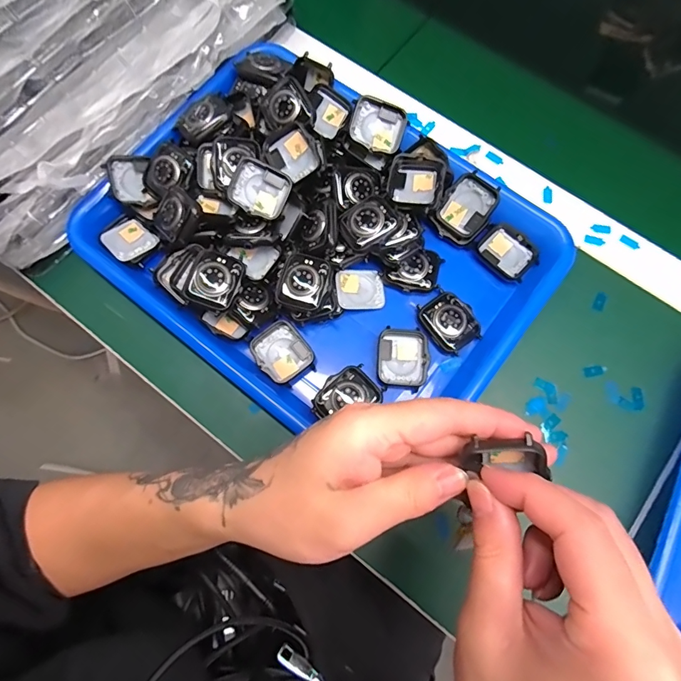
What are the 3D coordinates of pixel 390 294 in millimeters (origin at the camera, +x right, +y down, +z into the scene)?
(40, -37, 331)

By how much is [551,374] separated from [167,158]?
1.131 ft

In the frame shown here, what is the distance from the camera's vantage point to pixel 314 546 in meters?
0.18

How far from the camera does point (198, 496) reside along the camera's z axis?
213 millimetres

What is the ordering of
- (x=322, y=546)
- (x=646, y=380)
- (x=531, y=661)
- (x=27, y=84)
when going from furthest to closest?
(x=646, y=380), (x=27, y=84), (x=322, y=546), (x=531, y=661)

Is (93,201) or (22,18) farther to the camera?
(93,201)

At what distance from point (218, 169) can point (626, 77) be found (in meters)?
0.98

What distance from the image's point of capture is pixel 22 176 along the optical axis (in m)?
0.29

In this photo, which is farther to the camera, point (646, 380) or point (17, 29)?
point (646, 380)

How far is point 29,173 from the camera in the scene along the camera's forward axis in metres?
0.29

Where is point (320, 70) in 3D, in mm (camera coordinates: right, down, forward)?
(-17, -227, 347)

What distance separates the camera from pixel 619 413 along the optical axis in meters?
0.31

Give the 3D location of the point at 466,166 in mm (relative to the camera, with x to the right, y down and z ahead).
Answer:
(100, -138, 327)

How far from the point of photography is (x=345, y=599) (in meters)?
0.38

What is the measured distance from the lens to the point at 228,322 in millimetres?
324

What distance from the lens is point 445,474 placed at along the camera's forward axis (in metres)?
0.19

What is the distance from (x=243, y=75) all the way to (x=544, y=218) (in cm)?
27.4

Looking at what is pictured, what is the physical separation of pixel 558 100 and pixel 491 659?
132.2cm

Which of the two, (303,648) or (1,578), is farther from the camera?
(303,648)

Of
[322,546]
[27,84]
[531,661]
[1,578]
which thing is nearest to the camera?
[531,661]

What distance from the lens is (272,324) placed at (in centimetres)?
31.8

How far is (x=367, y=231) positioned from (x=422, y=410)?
6.46 inches

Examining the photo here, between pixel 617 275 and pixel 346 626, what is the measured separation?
38.1cm
